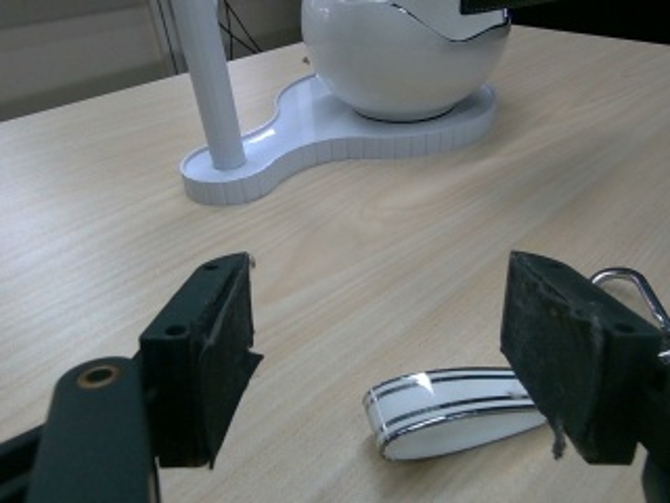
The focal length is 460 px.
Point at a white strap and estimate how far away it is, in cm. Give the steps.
Position in the image: (455, 409)
Edge pixels: (444, 369), (464, 448)
Span in the image = sqrt((464 - 444)^2 + (448 - 369)^2) = 81 px
True span ≈ 2.3 cm
Depth = focal length * true span / span in the image = 460 * 2.3 / 81 = 13.1 cm
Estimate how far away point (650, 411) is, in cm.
6.4
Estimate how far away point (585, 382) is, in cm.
6.9
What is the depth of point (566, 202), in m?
0.243
